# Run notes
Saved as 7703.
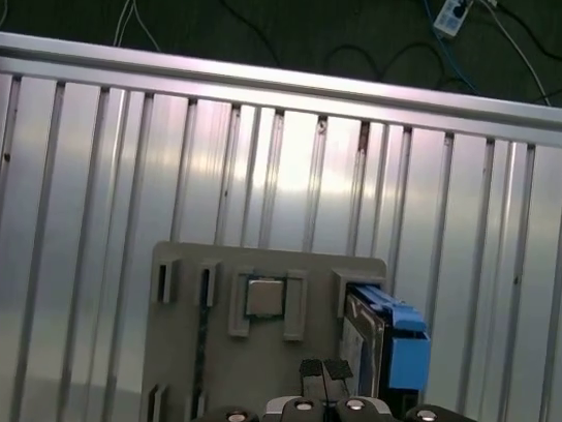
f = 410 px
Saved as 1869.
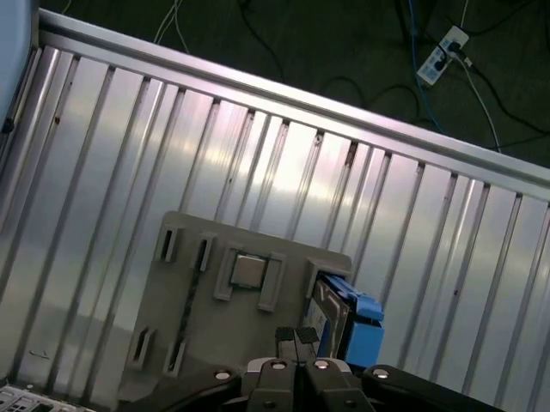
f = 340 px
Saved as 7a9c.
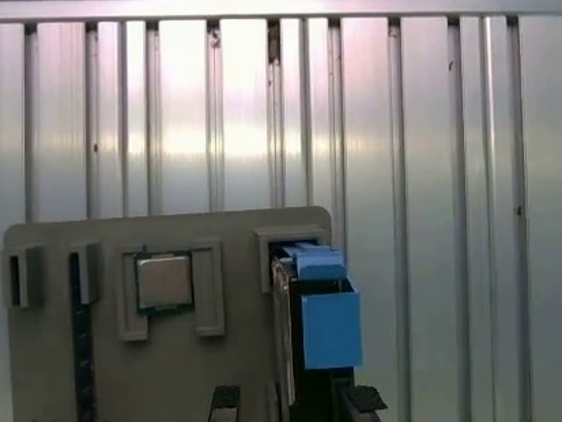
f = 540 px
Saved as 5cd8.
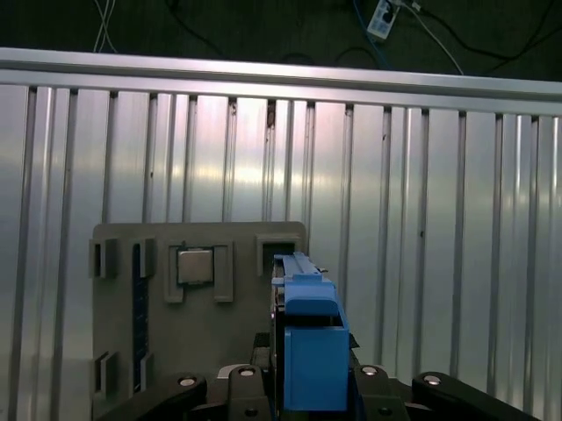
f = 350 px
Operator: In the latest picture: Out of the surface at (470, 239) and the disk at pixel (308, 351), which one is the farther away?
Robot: the surface at (470, 239)
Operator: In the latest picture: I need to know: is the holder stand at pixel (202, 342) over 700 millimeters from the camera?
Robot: no
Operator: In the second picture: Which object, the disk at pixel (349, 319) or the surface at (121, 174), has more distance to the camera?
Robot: the surface at (121, 174)
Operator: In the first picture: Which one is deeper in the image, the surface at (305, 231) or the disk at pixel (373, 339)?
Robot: the surface at (305, 231)
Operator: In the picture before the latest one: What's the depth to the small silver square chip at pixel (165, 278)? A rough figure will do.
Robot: approximately 330 millimeters
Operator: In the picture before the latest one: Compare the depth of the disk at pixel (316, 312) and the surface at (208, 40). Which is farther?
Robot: the surface at (208, 40)
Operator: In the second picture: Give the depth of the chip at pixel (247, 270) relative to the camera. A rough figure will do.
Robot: approximately 354 millimeters
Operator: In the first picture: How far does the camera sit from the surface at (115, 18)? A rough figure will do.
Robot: approximately 1231 millimeters
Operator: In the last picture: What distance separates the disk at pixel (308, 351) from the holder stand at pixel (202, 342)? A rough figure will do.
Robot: approximately 251 millimeters
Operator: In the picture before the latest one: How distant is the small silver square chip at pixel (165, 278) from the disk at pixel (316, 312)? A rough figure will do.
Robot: approximately 161 millimeters
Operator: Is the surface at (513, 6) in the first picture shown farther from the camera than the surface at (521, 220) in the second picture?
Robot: yes
